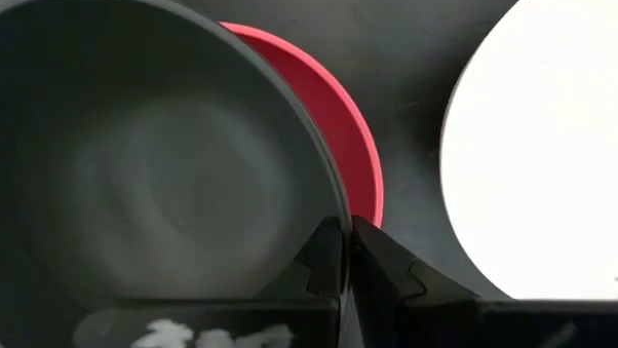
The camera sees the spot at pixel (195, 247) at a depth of 16 cm.
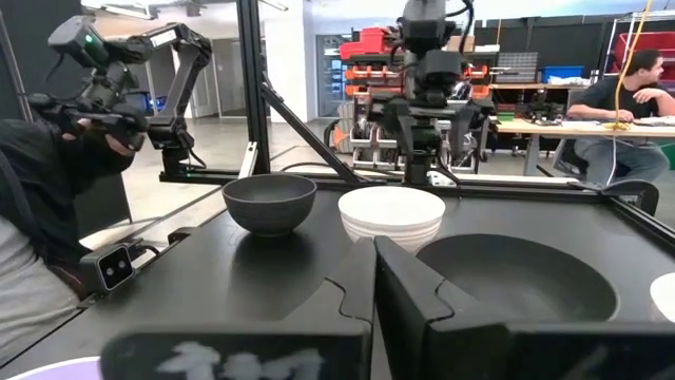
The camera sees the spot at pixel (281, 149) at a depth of 359 cm.
